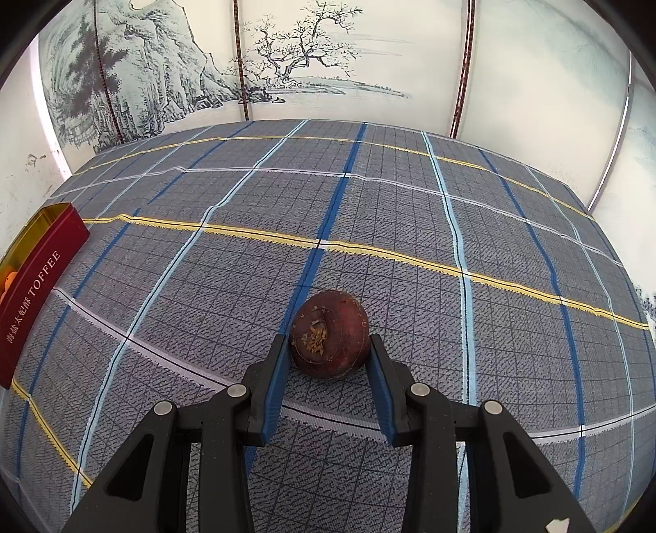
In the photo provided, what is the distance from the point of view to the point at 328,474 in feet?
0.285

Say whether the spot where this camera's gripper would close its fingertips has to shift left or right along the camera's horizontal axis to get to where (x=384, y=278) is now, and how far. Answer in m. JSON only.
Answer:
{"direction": "right", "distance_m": 0.036}

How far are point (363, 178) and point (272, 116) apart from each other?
0.428 m

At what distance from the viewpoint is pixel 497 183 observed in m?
0.256

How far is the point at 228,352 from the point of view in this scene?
126 mm

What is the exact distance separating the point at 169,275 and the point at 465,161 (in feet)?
1.239

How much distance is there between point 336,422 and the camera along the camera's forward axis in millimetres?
103

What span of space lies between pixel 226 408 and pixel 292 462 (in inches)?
2.02

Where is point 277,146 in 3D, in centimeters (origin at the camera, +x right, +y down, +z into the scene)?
(-6.6, -17.8, 30.3)

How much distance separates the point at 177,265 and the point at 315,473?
164 mm

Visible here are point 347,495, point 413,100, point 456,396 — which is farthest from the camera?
point 413,100

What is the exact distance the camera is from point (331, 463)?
0.090 meters

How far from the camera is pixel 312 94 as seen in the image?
1.465 ft

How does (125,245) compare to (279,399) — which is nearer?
(279,399)

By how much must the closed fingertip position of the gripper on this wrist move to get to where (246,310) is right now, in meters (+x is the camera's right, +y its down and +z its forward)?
(-0.048, -0.018, 0.014)

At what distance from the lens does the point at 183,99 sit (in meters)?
0.465

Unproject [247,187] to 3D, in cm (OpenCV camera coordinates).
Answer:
(-7.9, -9.2, 23.2)

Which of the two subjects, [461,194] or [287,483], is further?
[461,194]

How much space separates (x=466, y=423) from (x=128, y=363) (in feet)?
0.581

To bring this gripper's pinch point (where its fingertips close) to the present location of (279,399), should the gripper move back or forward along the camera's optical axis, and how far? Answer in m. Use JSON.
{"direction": "back", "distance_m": 0.046}

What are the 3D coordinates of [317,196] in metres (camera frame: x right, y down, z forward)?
(-0.008, -0.074, 0.217)

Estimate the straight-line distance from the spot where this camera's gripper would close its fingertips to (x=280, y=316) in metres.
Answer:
0.033

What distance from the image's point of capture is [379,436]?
9.8 cm

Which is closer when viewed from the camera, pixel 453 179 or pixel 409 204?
pixel 409 204

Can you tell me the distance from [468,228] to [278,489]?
0.746 ft

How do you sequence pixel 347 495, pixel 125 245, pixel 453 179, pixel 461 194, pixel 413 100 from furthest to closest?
pixel 413 100, pixel 453 179, pixel 461 194, pixel 125 245, pixel 347 495

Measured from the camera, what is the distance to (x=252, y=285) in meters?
0.155
